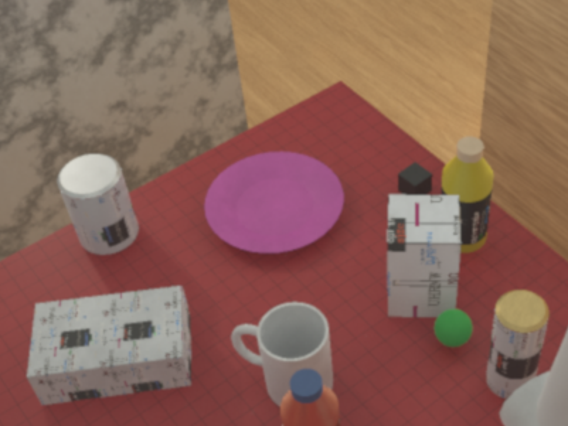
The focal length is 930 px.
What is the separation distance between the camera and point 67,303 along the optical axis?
3.480 ft

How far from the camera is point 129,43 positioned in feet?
5.031

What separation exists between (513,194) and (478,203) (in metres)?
0.687

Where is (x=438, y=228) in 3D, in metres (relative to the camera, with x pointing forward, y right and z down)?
(0.985, 0.166, 0.017)

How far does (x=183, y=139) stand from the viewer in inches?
68.10

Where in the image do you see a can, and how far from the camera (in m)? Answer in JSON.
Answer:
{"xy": [516, 341], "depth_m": 0.903}

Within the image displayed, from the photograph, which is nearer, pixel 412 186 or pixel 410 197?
pixel 410 197

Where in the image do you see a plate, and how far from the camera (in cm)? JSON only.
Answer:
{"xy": [274, 201], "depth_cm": 121.3}

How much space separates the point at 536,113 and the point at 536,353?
716mm

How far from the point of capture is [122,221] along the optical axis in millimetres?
1152

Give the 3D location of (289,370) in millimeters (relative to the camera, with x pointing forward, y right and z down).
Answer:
(945, 6, 160)

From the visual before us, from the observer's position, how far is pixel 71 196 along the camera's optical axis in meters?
1.105

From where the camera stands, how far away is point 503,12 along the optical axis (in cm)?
149.1

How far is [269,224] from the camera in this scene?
118.7 cm

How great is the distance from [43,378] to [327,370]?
0.300 meters

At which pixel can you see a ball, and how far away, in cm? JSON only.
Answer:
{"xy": [453, 327], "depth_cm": 101.1}

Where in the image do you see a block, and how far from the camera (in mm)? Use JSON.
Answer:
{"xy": [414, 180], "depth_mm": 1179}

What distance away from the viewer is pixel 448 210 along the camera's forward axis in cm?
100.1

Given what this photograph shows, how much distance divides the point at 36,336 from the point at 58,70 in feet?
1.902
